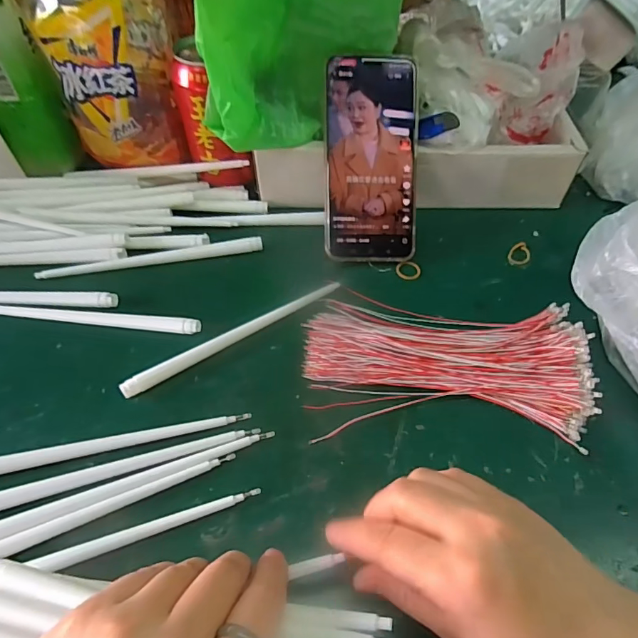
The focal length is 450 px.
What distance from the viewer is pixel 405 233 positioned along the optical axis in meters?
0.393

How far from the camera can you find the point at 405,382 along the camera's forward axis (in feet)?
1.026

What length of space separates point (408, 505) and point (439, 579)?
3.2cm

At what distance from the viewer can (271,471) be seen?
0.925 feet

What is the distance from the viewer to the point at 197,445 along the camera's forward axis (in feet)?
0.960

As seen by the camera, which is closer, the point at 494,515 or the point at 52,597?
the point at 494,515

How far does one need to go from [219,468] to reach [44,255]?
246 mm

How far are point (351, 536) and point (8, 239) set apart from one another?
1.266 feet

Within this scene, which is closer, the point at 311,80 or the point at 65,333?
the point at 65,333

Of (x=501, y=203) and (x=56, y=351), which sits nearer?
(x=56, y=351)

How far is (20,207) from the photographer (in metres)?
0.424

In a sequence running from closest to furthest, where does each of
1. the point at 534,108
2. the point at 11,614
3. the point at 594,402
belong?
the point at 11,614 < the point at 594,402 < the point at 534,108

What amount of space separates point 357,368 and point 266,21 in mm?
249

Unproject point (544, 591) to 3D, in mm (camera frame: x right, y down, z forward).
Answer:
(86, 104, 157)

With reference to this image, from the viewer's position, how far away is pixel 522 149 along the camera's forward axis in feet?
1.321

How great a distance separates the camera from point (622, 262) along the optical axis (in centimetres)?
31.6

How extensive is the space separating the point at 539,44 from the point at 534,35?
0.033 ft

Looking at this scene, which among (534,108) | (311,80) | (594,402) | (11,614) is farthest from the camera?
(534,108)

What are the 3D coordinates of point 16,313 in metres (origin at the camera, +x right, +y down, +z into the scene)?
(-0.231, -0.003, 0.368)

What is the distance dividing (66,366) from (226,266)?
145 millimetres

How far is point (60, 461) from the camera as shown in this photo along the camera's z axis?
28.7 centimetres

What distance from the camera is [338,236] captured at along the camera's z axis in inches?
15.46

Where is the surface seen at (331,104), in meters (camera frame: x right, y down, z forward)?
(0.012, -0.175, 0.383)
